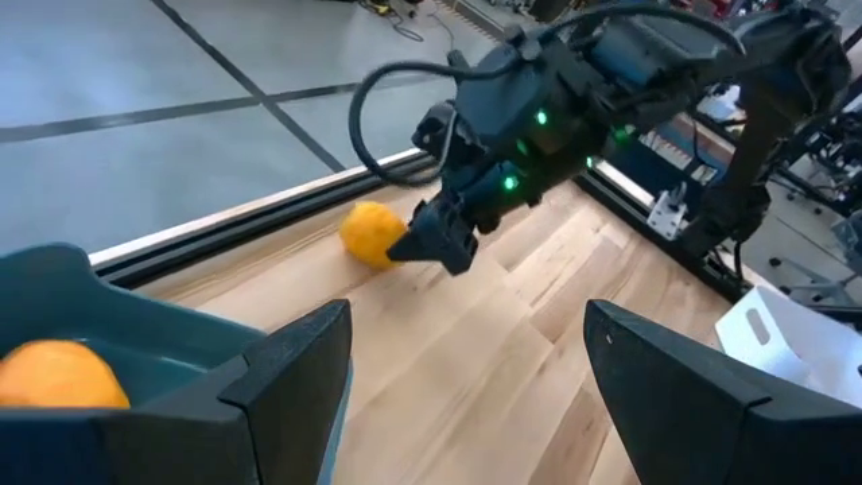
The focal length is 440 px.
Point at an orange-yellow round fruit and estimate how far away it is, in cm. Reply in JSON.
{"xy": [372, 229], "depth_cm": 41.5}
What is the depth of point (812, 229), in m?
3.674
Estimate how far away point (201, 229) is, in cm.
37.6
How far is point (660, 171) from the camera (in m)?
1.534
